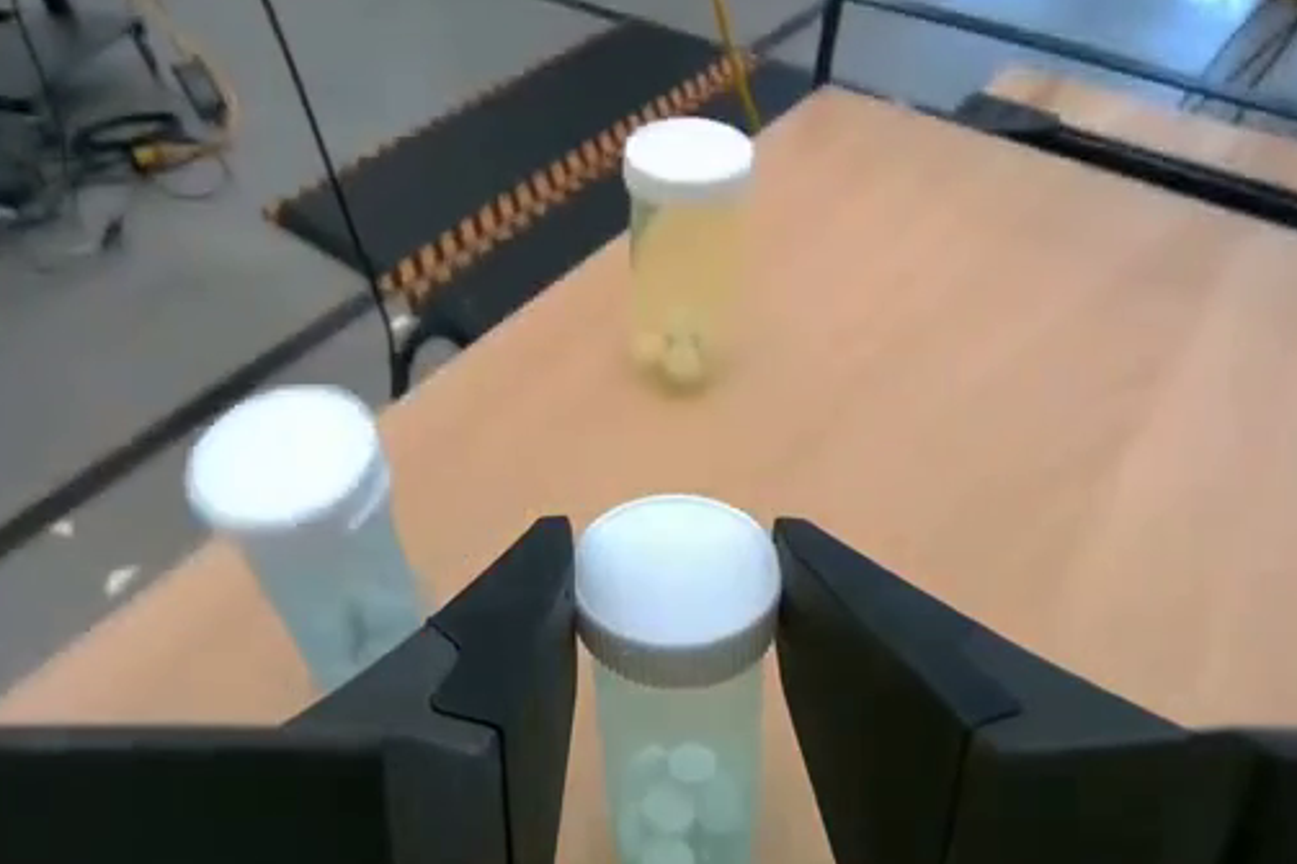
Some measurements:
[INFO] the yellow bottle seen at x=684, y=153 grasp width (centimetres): 2.5
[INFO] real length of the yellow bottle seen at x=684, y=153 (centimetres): 6.2
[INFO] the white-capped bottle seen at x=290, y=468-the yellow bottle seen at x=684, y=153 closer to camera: white-capped bottle
